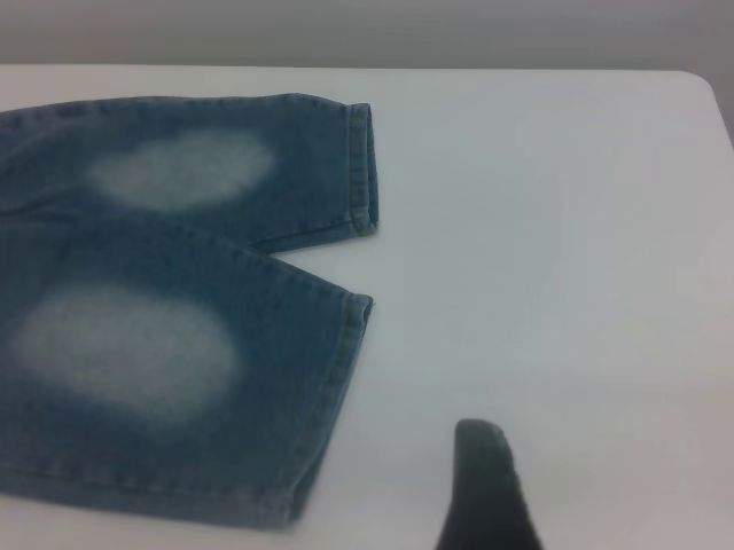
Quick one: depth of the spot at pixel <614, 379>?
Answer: 0.482 m
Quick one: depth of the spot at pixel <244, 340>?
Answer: 0.509 m
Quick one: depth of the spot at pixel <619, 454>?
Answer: 0.448 m
